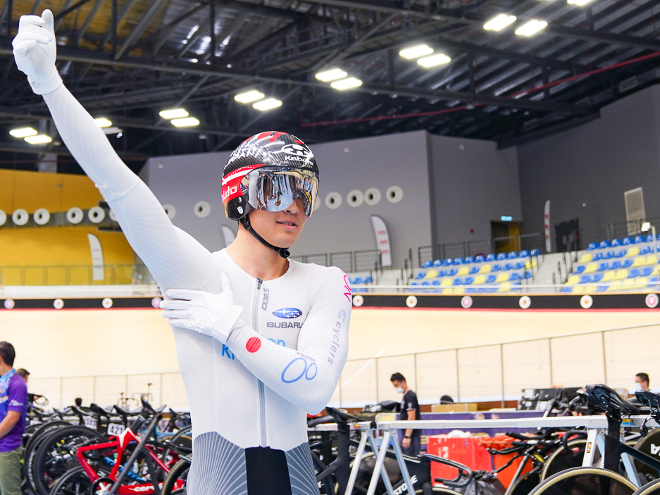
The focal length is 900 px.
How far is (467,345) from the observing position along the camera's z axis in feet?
69.2

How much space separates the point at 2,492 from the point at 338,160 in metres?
20.4

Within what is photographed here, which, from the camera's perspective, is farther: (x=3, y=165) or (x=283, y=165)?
(x=3, y=165)

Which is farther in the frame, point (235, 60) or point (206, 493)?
point (235, 60)

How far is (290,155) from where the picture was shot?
2.32 m

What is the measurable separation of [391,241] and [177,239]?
24.4 meters

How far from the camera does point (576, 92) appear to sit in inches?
1059

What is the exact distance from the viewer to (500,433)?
10.1m

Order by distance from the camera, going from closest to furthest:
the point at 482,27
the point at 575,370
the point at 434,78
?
the point at 575,370 → the point at 482,27 → the point at 434,78

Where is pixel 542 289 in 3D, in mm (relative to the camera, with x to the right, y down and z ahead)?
(4702, 891, 20834)

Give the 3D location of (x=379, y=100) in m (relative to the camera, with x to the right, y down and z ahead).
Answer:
(1.45, -4.40, 26.95)

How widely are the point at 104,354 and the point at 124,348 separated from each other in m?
0.51

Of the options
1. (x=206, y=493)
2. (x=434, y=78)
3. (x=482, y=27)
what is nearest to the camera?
(x=206, y=493)

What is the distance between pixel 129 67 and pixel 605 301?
35.5 ft

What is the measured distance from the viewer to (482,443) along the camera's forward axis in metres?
9.31

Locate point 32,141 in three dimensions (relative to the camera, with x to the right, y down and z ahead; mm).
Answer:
(-8074, -2873, 23846)

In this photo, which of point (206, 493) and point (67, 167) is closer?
point (206, 493)

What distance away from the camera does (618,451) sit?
4.46 metres

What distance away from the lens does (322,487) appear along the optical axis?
6309 millimetres

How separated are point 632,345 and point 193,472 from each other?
1173cm

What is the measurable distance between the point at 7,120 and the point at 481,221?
1435cm

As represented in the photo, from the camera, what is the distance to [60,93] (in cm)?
200

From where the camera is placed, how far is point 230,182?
2.36 meters
